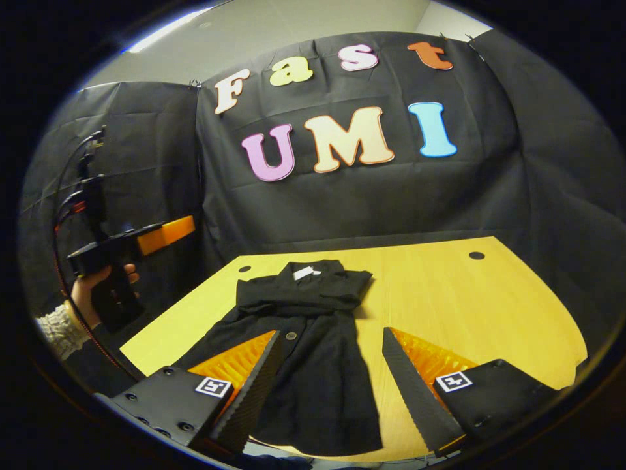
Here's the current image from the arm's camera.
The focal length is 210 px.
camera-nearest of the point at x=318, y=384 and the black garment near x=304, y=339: point at x=318, y=384
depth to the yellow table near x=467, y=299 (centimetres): 34.8
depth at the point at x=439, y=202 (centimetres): 81.9
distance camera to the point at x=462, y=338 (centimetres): 25.6
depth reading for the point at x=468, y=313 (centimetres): 30.8
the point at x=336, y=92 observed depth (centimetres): 81.0
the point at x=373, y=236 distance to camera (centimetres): 96.2
